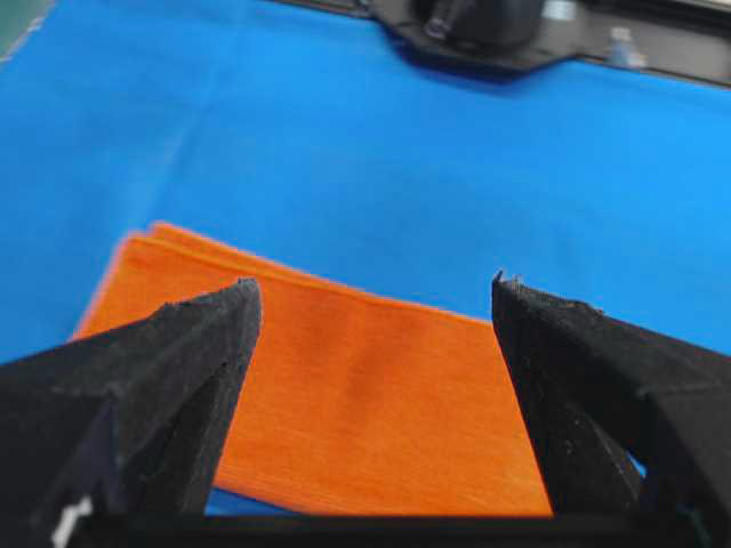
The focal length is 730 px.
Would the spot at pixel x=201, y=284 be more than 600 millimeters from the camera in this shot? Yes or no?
No.
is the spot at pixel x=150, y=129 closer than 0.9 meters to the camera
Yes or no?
Yes.
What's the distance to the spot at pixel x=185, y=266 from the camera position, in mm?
About 443 millimeters from the camera.
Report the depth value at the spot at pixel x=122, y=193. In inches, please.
Approximately 18.9 inches.
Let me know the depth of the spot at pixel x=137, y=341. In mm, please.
The camera is 102 millimeters from the spot at pixel x=137, y=341.
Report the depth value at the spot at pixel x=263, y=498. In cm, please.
That's 35.4 centimeters.
